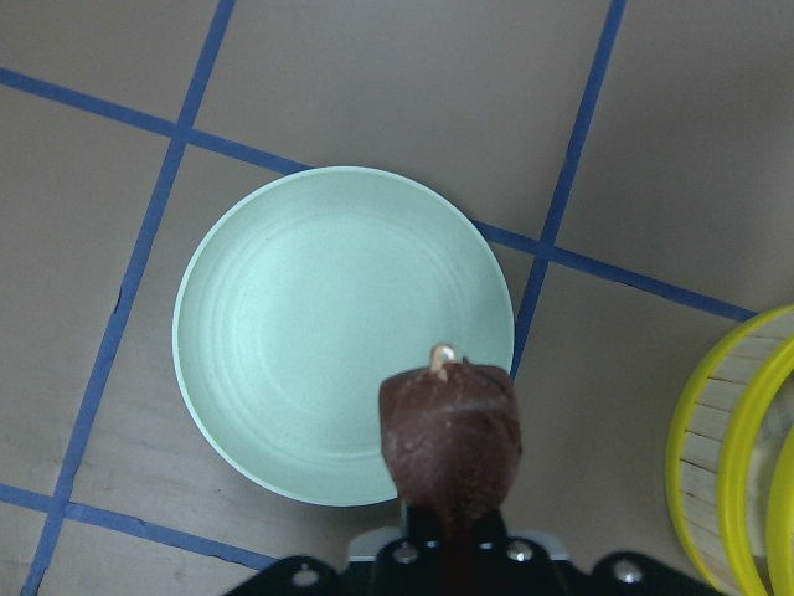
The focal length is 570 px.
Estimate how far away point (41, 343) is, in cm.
34.8
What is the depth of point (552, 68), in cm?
37.6
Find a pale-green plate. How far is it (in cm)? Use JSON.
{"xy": [324, 288], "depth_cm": 35.8}
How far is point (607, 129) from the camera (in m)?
0.378
